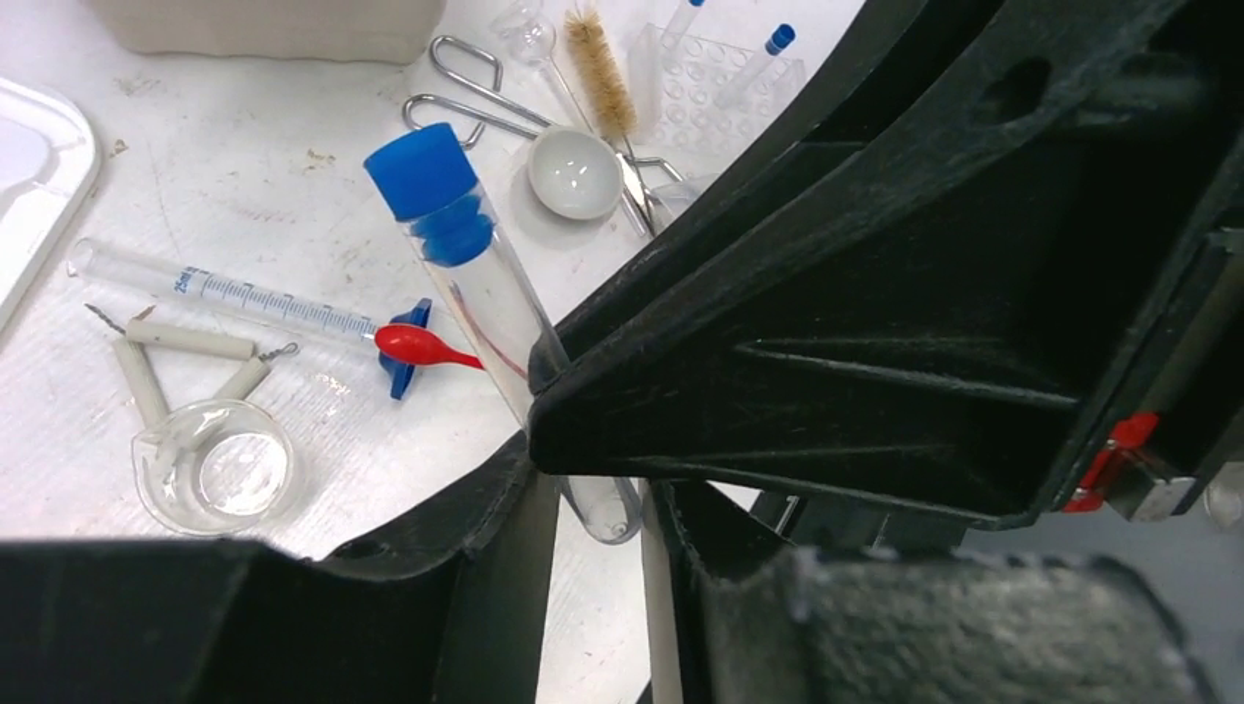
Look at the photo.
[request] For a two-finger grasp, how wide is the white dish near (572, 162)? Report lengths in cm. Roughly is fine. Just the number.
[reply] 6
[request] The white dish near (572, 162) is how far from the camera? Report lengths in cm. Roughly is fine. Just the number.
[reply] 41
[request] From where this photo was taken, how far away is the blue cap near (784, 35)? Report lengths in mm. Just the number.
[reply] 413
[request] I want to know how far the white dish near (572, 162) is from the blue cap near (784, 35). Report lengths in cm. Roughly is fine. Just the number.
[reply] 16
